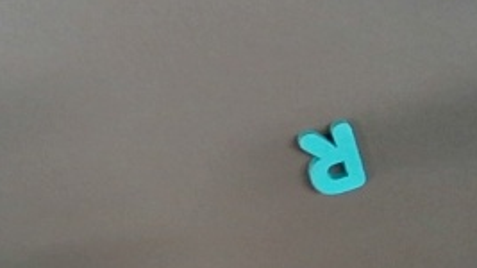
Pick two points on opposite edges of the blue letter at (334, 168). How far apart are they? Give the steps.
Actual size ≈ 2.8 cm
Endpoints: (325, 138), (341, 191)
Size in pixels = √((341 − 325)² + (191 − 138)²) = 55 px
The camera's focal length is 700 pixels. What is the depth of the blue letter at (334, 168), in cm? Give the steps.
Depth = focal length × actual size ÷ size in pixels = 700 × 2.8 ÷ 55 = 35.6 cm
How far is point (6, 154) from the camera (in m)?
0.345
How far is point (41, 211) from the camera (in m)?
0.353
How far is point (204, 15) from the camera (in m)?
0.324
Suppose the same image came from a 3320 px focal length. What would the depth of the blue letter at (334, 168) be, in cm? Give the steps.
Depth = focal length × actual size ÷ size in pixels = 3320 × 2.8 ÷ 55 = 169.0 cm
